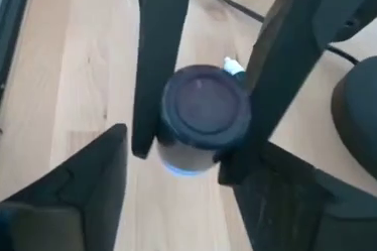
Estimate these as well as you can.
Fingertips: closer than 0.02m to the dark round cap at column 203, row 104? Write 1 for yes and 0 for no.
0
